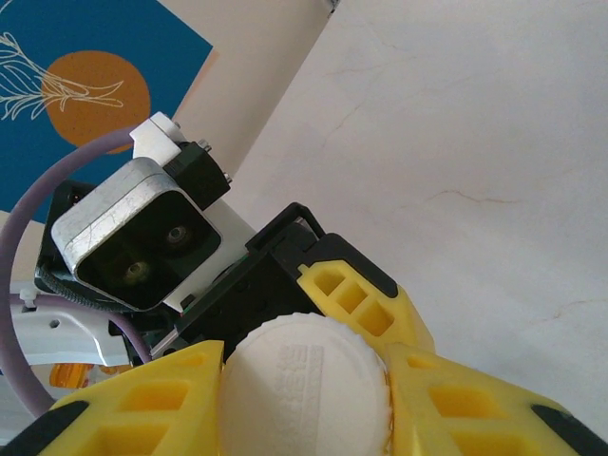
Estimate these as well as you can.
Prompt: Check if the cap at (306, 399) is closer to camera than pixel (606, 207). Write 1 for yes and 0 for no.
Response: 1

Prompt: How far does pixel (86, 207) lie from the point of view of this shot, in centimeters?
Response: 13 centimeters

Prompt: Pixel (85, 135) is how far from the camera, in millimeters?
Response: 603 millimeters

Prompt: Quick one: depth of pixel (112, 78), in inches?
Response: 23 inches

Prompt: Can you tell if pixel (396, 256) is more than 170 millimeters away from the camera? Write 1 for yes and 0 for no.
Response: 1

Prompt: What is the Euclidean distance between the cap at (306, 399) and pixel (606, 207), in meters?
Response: 0.33 meters

